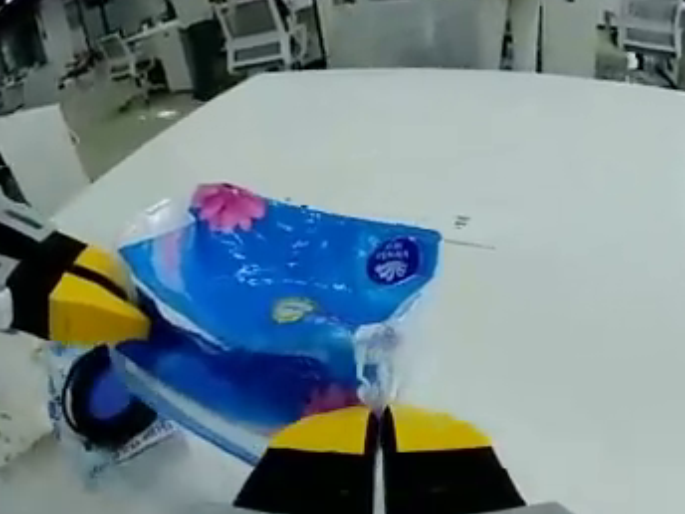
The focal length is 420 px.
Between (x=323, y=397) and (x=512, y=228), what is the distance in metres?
0.360

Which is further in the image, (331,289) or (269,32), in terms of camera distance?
(269,32)

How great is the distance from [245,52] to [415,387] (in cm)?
302.2

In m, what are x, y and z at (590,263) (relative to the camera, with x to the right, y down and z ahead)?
(0.244, 0.012, 0.365)

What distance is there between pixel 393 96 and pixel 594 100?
15.86 inches

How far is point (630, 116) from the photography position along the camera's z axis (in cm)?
58.6

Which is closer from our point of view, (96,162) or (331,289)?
(331,289)

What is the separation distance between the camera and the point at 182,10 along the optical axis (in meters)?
3.141

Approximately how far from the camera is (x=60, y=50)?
13.503ft

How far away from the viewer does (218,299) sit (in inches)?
6.52

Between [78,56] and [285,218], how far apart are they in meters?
6.037

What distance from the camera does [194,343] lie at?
0.161m

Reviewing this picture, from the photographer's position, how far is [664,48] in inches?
78.78

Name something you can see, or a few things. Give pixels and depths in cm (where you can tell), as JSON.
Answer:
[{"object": "pack", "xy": [267, 315], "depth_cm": 15.5}, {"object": "desk", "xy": [668, 309], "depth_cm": 29.9}, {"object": "small white packet", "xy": [6, 429]}]

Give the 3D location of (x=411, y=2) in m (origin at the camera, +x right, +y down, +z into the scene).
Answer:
(0.176, -0.671, 0.957)

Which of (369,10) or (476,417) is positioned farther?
(369,10)

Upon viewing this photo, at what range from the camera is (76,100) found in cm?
408.1

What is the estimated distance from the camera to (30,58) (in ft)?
12.626
